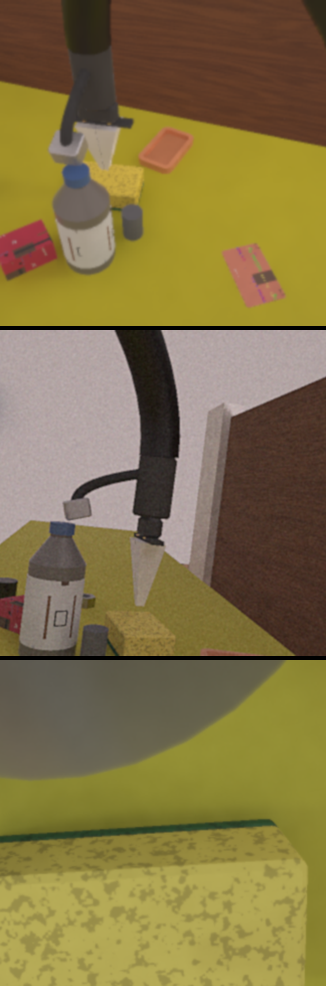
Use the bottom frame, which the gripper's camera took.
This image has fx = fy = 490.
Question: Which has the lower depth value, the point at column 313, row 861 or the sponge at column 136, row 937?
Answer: the sponge at column 136, row 937

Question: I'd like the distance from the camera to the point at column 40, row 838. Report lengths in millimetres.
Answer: 164 millimetres

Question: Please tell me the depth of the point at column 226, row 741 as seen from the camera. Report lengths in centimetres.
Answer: 16.2 centimetres

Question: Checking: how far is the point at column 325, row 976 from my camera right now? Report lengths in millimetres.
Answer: 194 millimetres

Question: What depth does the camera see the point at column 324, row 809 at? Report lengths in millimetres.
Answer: 171 millimetres

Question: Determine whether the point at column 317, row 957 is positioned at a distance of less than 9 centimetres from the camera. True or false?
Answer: false

